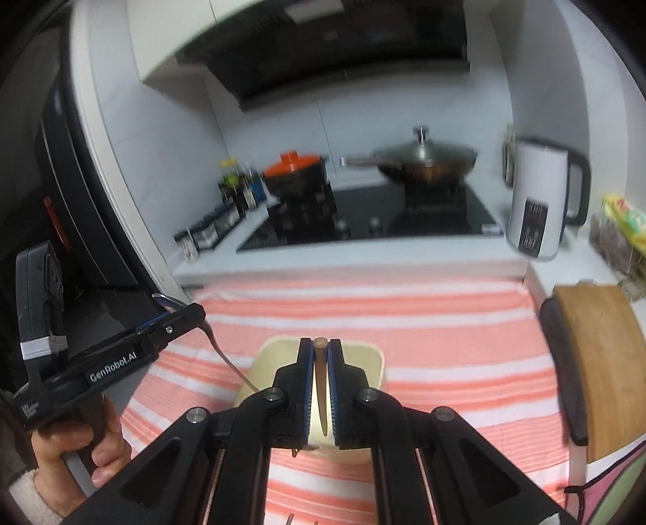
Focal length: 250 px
Relative to the camera, the spot at [219, 138] sits at a depth of 0.947 m.
As the crow flies, the spot at [282, 211] to the spot at [361, 292] is 0.425 m.
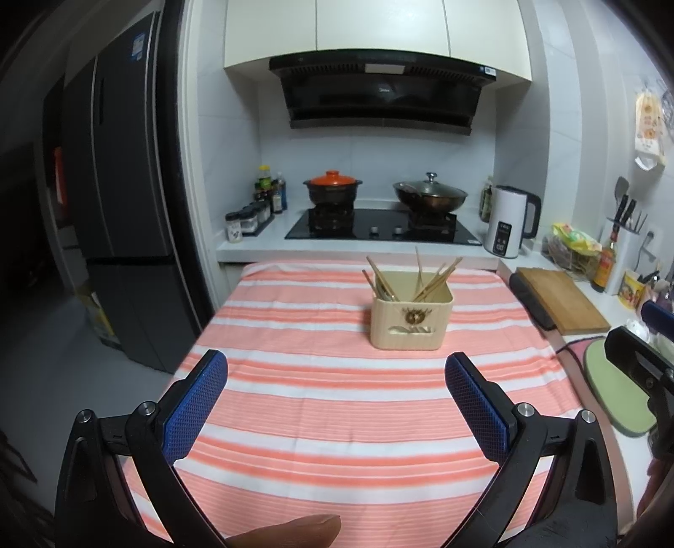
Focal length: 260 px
Relative to the camera, the spot at [268, 322] sits at a depth of 0.617 m.
As the crow flies, the spot at [354, 239] to the spot at [207, 208] is 0.542 m.
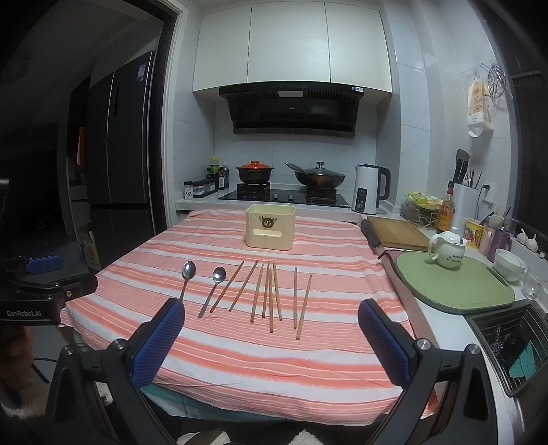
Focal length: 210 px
Relative to the camera, the spot at [286, 170] sits at a depth of 1.544 m.
As the crow flies, the spot at [154, 107] to the spot at [286, 170] is 1.037 m.
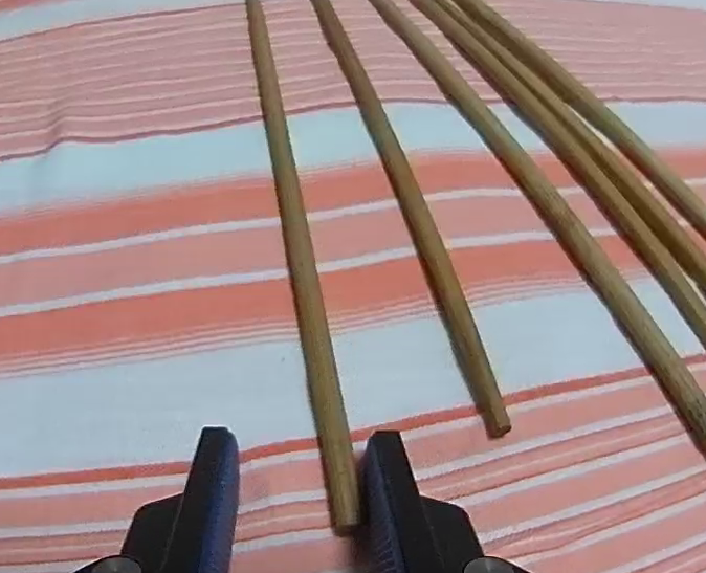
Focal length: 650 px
Relative to the camera, the spot at [623, 150] sits at a depth of 0.202 m.
As the crow flies, the spot at [623, 150] to the spot at [576, 384] is 0.099 m.
